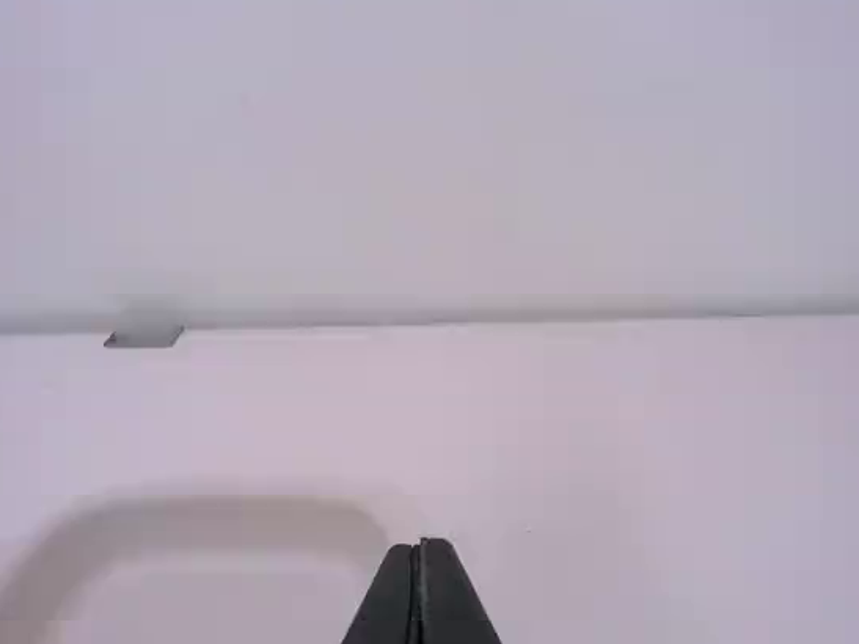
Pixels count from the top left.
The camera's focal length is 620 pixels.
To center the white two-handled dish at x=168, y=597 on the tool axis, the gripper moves 13.1 centimeters to the left and 18.0 centimeters down.
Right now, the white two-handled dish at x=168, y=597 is 27.4 centimeters from the gripper tips.
